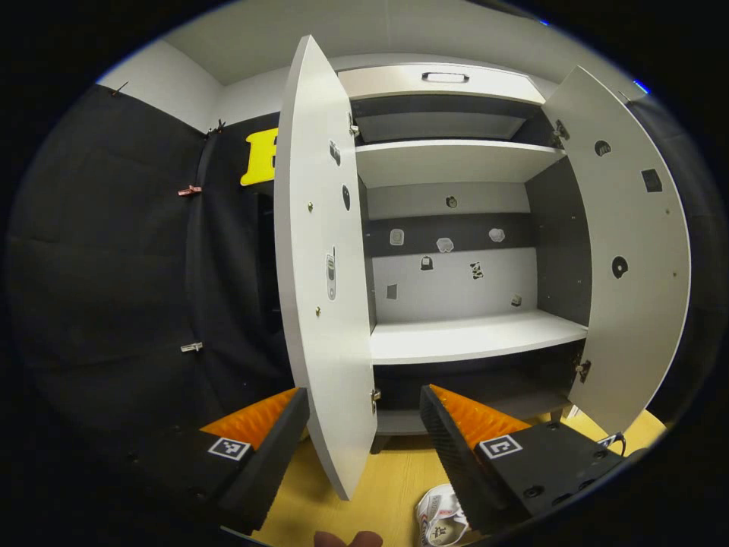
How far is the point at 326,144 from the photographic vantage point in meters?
0.25

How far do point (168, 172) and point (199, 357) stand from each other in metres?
0.89

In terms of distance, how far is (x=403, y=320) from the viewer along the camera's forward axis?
2.219 feet

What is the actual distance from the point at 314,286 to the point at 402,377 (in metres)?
0.57

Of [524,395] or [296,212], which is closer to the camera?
[296,212]

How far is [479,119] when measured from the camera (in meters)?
0.50

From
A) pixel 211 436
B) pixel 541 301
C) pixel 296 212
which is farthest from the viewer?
pixel 541 301

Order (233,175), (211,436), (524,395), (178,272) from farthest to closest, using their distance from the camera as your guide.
(233,175)
(178,272)
(524,395)
(211,436)

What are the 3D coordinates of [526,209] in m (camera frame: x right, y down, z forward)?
(0.493, -0.223, 0.597)

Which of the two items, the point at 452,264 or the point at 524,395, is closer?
the point at 524,395

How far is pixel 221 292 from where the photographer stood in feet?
2.86

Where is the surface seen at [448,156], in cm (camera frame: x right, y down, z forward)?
(18.8, -29.6, 46.3)

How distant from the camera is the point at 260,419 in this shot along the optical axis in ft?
0.32

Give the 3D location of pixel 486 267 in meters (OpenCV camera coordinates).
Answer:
(0.347, -0.021, 0.631)

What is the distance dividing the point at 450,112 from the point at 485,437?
0.73 meters

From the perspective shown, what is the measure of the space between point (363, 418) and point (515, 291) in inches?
22.61

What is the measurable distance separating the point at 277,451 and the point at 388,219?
65.5 cm

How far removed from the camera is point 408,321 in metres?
0.66

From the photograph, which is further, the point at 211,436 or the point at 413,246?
the point at 413,246

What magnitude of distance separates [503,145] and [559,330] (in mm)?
465

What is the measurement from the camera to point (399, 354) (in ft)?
1.37

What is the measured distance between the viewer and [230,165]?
0.88 m

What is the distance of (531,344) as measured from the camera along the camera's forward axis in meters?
0.36
